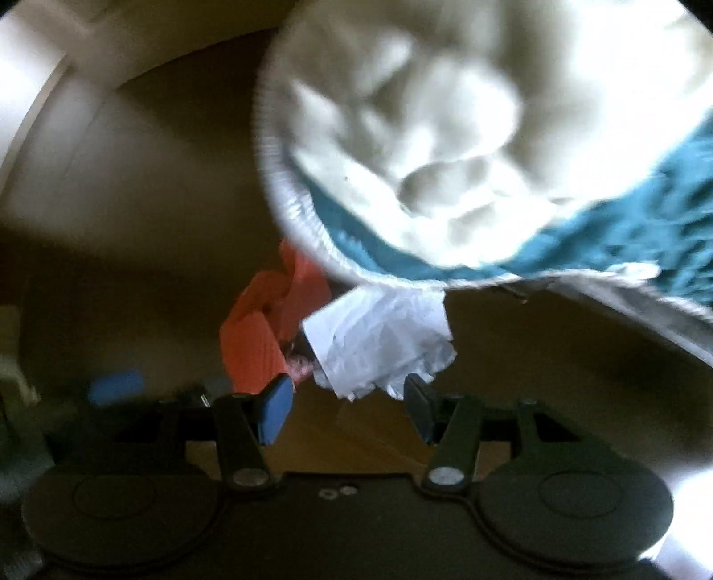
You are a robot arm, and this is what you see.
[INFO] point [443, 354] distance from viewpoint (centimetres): 29.2
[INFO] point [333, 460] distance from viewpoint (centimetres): 33.8
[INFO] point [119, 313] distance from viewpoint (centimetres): 46.5
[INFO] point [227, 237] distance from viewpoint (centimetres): 41.4
